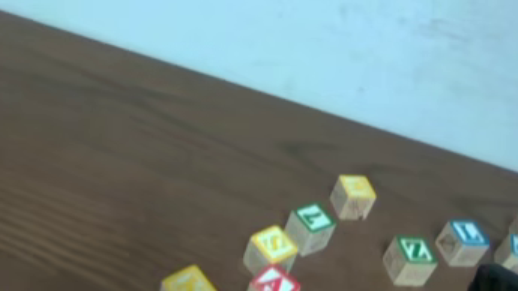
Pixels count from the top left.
If the yellow cube at (353, 194) were pushed toward the left edge of the photo, would it get horizontally farther from the blue-lettered cube at (460, 242)? Answer: Yes
If a person looks straight into the lens, is the yellow cube at (353, 194) on their right side relative to the blue-lettered cube at (460, 242)? Answer: Yes
